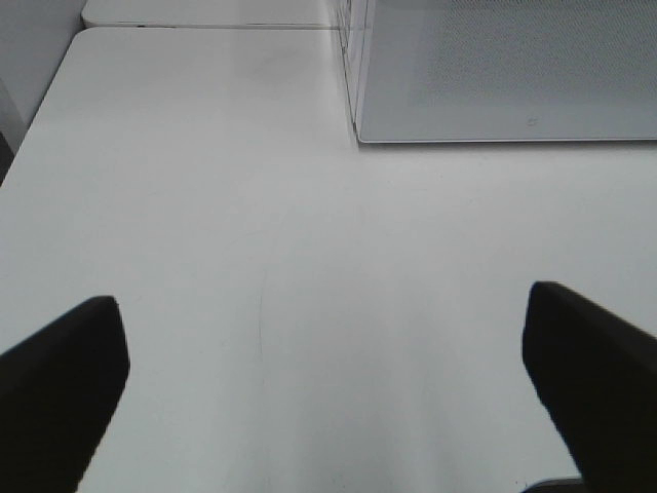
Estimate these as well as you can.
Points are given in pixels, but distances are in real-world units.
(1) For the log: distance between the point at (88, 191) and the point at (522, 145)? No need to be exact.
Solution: 44 cm
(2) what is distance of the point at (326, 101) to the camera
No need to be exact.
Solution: I'd estimate 59 cm.
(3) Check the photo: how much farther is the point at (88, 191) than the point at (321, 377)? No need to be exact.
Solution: by 12 cm
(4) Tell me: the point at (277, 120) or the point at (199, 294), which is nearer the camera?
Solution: It's the point at (199, 294).
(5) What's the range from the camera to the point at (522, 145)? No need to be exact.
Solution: Looks like 55 cm.
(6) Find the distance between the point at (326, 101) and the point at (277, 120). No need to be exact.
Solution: Best guess: 7 cm.
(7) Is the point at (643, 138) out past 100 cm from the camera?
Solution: No
